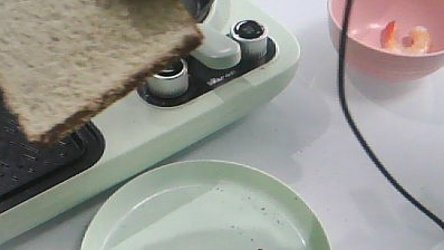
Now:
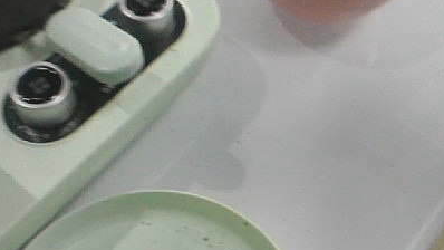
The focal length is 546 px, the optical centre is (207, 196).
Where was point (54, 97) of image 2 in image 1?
[174, 75]
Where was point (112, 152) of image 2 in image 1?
[204, 129]
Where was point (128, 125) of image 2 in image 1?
[221, 110]
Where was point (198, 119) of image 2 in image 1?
[272, 131]
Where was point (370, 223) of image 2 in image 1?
[399, 224]
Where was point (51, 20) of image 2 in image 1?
hidden
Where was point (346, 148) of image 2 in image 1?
[388, 170]
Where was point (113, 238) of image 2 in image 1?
[191, 194]
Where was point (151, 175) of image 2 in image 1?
[228, 161]
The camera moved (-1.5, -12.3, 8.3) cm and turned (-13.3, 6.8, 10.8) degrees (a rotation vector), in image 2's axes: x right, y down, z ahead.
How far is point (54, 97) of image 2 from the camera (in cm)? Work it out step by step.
Same point in image 1: (174, 75)
Lens distortion: small
With the camera's turn undone = (174, 75) rotated by (13.3, -6.8, -10.8) degrees = (65, -55)
Disparity in y = -55 − 97 = -152 px
Pixels from centre = -55 − 196 = -251 px
Depth = (focal length × move down − pixels from centre × move ahead) / disparity = (546 × (-12.3) − (-251) × 8.3) / (-152) = (-6715.8 − (-2083.3)) / (-152) = -4632.5 / (-152) = 30.5 cm
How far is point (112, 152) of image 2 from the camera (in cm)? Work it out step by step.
Same point in image 1: (204, 129)
Lens distortion: small
With the camera's turn undone = (204, 129) rotated by (13.3, -6.8, -10.8) degrees = (111, 2)
Disparity in y = 2 − 152 = -150 px
Pixels from centre = 2 − 196 = -194 px
Depth = (focal length × move down − pixels from centre × move ahead) / disparity = (546 × (-12.3) − (-194) × 8.3) / (-150) = (-6715.8 − (-1610.2)) / (-150) = -5105.6 / (-150) = 34.0 cm
